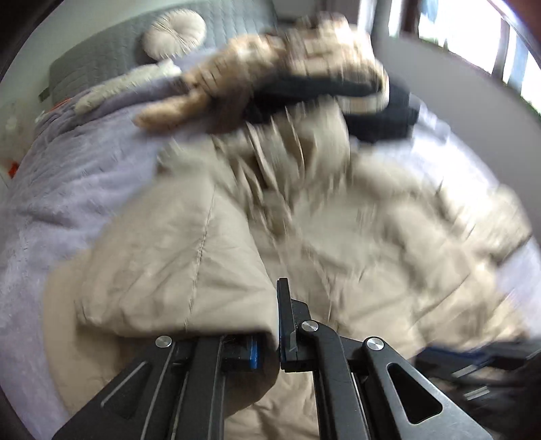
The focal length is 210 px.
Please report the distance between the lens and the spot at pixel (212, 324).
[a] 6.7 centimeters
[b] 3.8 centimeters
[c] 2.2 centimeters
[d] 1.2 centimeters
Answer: [a] 6.7 centimeters
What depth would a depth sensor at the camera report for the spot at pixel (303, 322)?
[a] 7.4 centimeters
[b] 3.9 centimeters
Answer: [a] 7.4 centimeters
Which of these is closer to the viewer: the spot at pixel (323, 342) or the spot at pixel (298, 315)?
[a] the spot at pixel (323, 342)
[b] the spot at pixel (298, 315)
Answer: [a] the spot at pixel (323, 342)
